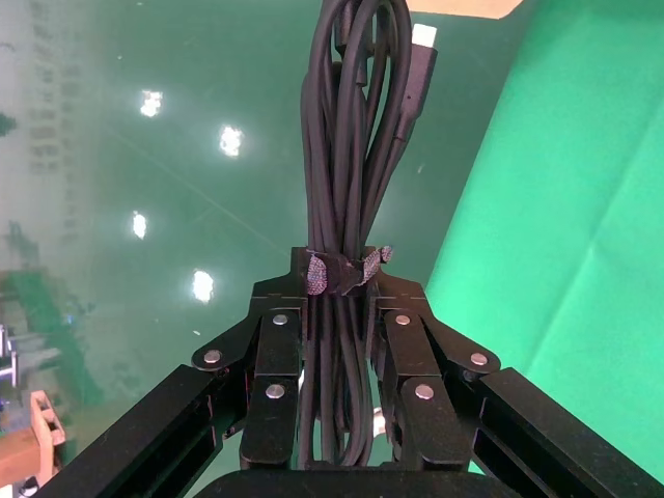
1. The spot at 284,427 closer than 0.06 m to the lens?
No
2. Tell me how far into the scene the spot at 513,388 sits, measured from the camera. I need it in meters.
The depth is 0.100 m.
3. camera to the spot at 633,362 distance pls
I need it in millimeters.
I'd estimate 328 mm.
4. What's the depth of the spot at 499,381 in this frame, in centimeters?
Looks like 10.2 cm.
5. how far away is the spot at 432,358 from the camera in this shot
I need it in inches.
It's 4.2 in away.
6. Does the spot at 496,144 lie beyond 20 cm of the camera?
Yes
